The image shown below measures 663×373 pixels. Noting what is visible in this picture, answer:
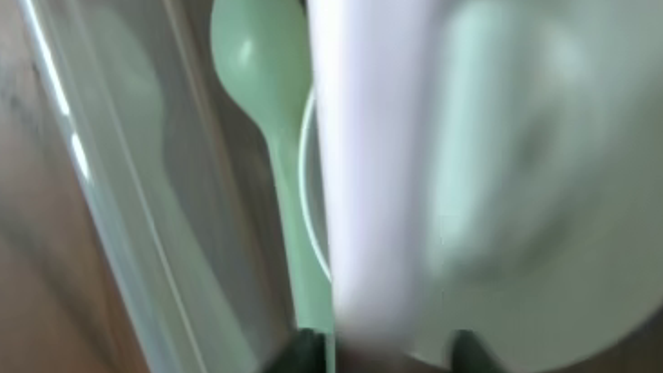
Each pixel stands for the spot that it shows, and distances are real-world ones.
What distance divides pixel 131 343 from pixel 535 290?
143 mm

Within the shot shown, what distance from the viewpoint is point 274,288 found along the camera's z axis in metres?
0.222

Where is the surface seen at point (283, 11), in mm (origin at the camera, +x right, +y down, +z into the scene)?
(-15, -55, 186)

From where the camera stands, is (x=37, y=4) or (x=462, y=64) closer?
(x=462, y=64)

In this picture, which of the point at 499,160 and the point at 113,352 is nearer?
the point at 499,160

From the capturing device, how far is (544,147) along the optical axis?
173 mm

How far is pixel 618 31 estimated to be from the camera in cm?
15.3

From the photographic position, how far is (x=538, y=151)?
0.174 meters

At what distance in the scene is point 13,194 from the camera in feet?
0.681

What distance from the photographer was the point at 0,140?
0.204 meters

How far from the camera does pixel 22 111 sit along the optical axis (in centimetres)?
20.2

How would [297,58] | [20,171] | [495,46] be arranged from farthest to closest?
[20,171], [297,58], [495,46]

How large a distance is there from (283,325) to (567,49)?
5.49 inches

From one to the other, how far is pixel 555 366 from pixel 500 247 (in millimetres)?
39

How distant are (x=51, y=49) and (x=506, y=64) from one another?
0.481ft

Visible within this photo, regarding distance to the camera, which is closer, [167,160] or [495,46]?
[495,46]

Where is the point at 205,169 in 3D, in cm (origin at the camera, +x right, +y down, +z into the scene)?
(-4.4, -0.6, 21.1)

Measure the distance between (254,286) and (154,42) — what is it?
0.305 ft

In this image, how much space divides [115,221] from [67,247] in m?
0.018

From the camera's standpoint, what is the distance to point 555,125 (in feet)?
0.560

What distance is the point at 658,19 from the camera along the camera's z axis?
14.9 centimetres

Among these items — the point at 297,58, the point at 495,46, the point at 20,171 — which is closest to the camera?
the point at 495,46

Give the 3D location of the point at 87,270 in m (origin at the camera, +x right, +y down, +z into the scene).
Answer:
(-0.085, 0.029, 0.215)
